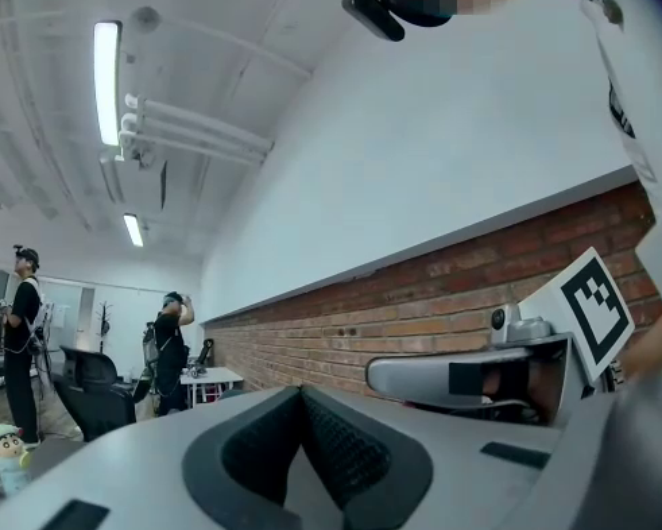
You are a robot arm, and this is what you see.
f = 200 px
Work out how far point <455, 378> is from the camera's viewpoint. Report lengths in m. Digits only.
0.105
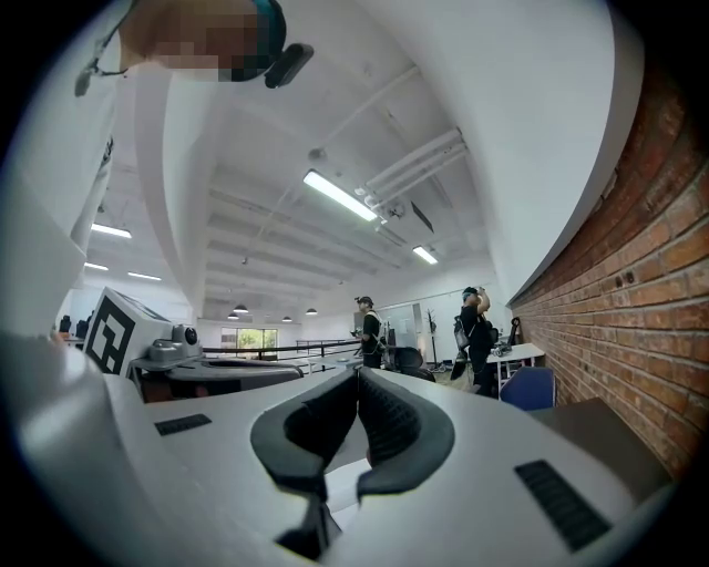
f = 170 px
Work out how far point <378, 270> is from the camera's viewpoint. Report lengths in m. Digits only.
6.522
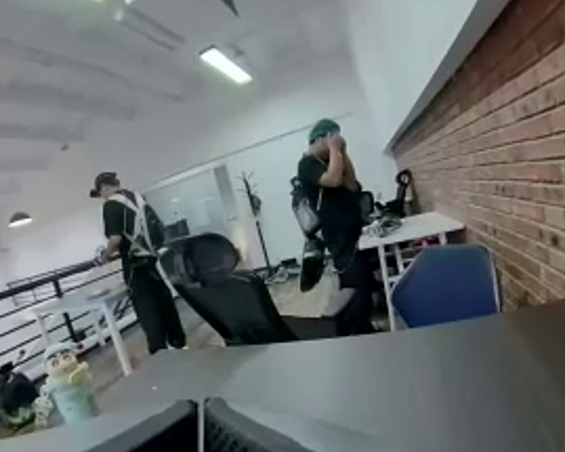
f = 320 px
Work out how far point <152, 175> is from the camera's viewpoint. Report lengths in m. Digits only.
5.677
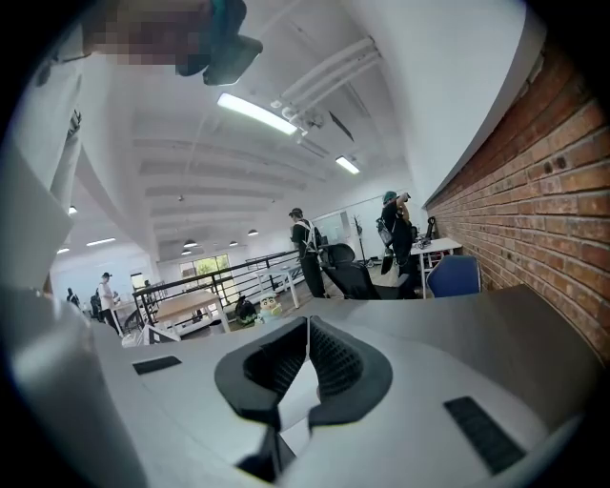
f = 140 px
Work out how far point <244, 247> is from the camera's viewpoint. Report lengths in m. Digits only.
5.880
